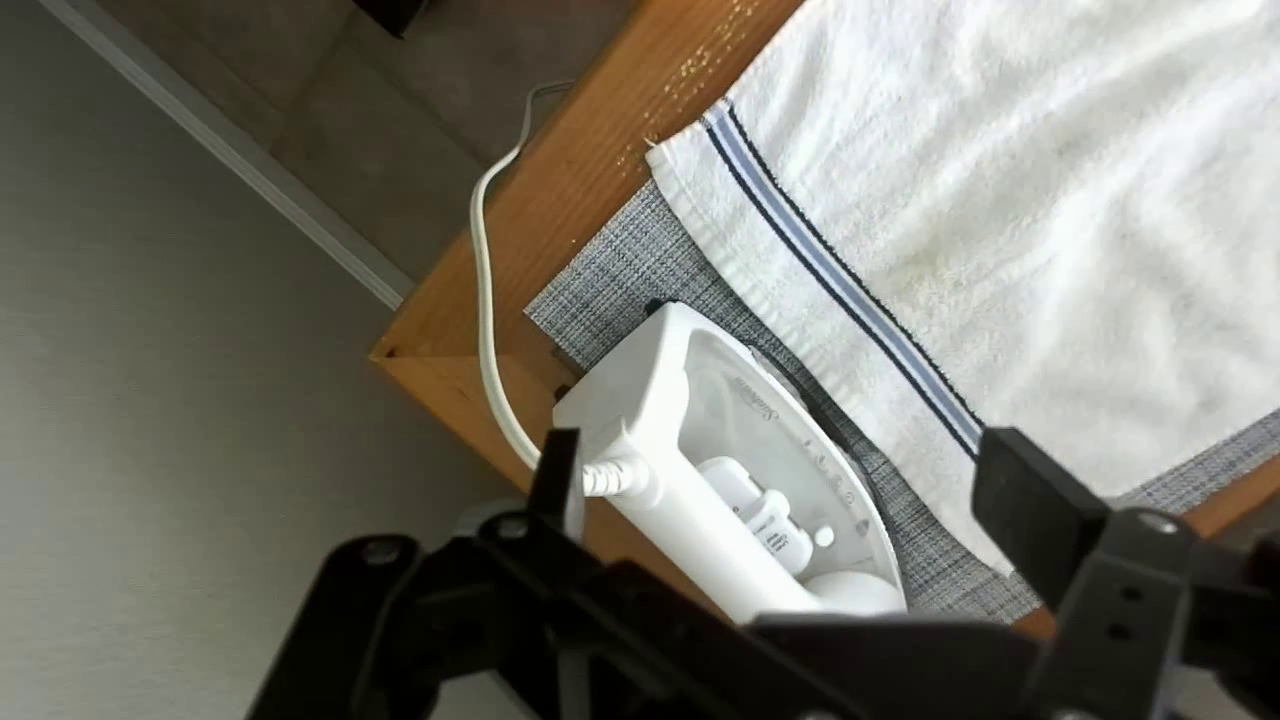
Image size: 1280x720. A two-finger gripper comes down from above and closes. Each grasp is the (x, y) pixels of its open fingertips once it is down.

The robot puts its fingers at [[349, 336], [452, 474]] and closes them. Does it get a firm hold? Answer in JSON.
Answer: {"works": false, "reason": "misses"}

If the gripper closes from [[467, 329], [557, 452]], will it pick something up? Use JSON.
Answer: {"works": true}

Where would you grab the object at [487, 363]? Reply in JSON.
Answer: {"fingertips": [[462, 276], [522, 200]]}

